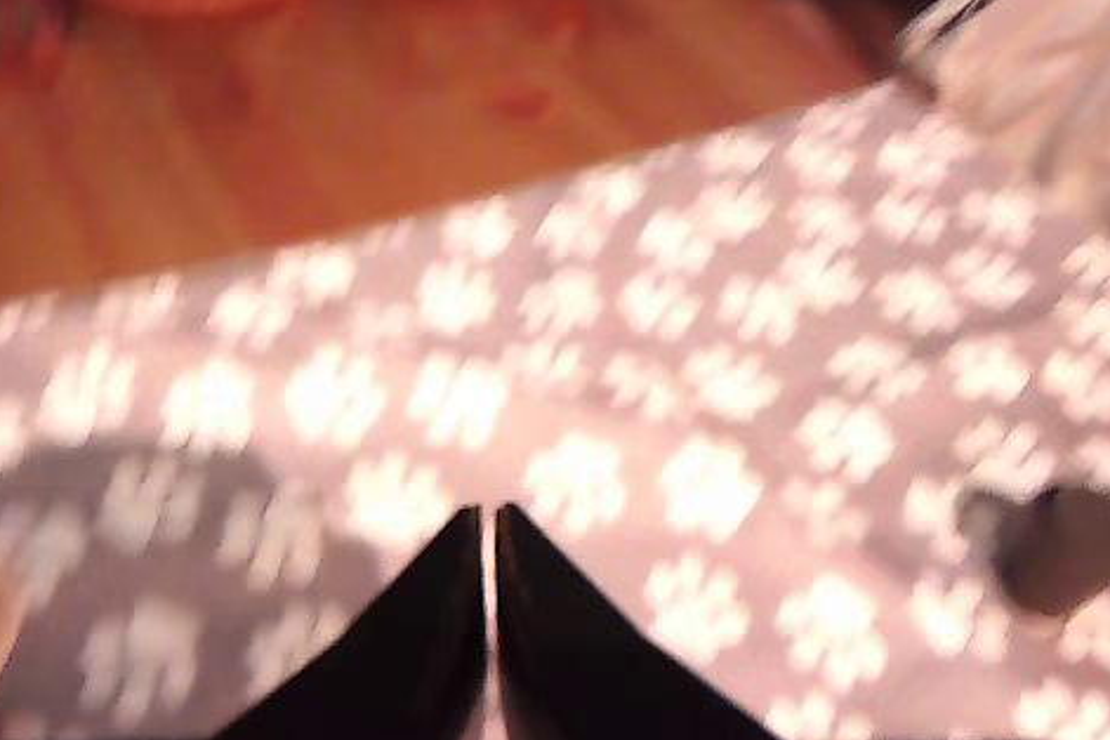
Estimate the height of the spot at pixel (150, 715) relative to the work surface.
about 0.0 cm

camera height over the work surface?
about 28.7 cm

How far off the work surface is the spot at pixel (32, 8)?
about 2.3 cm

